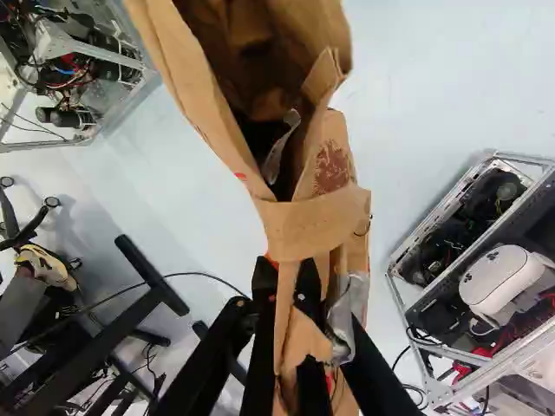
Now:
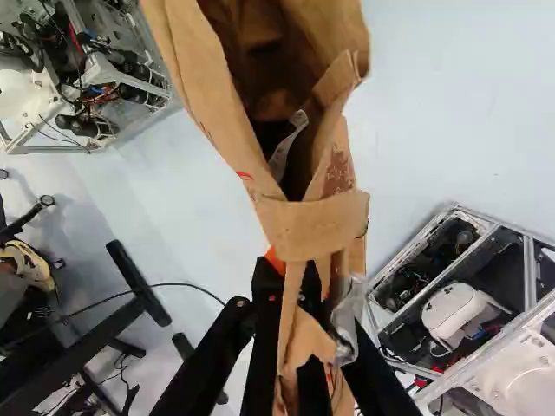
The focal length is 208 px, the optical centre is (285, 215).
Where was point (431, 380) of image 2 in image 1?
[476, 367]
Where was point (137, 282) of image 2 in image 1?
[150, 274]
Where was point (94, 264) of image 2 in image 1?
[108, 260]
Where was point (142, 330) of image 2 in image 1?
[162, 320]
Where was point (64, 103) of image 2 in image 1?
[25, 86]
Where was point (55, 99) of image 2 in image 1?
[15, 83]
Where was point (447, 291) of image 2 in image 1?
[491, 257]
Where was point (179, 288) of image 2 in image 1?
[193, 277]
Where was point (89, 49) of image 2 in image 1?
[36, 17]
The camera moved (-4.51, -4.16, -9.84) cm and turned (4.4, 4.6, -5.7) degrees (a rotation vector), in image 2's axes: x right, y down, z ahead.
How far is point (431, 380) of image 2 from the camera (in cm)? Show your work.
Match in image 1: (476, 367)
Lens distortion: too large to triangulate
Depth ≈ 48.4 cm
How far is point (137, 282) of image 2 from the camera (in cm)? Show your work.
Match in image 1: (150, 274)
Lens distortion: small
With the camera's turn undone = (150, 274) rotated by (-4.4, -4.6, 5.7) degrees = (115, 280)
Disparity in x = 115 − 137 = -22 px
Pixels from centre = 115 − 285 = -170 px
Depth = (focal length × move right − pixels from centre × move ahead) / disparity = (208 × (-4.51) − (-170) × (-9.84)) / (-22) = (-938.08 − 1672.8) / (-22) = -2610.88 / (-22) = 118.7 cm
